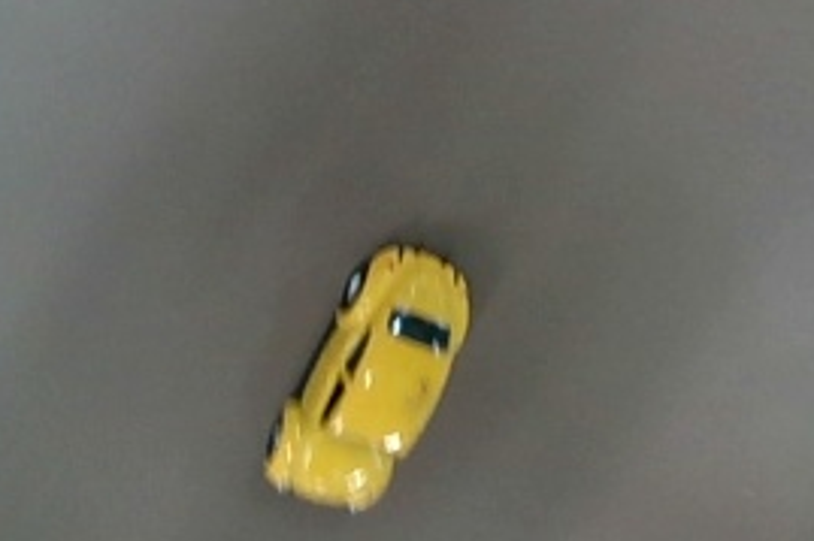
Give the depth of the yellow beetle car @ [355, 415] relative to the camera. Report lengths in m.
About 0.427 meters.

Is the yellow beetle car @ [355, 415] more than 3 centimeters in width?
Yes.

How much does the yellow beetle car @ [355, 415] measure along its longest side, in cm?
About 10.7 centimeters.

